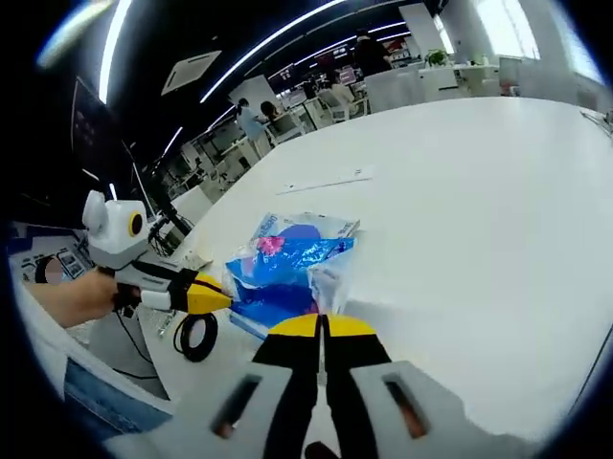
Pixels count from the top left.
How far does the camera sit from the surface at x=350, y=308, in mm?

Approximately 215 millimeters

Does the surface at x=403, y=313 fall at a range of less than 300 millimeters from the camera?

Yes

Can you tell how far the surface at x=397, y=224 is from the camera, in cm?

Approximately 27.7 centimeters

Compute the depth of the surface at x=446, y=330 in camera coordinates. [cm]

Approximately 14.2 centimeters

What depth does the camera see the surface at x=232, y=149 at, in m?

Approximately 4.479 meters

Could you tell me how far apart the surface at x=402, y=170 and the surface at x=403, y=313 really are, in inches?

Approximately 11.3 inches

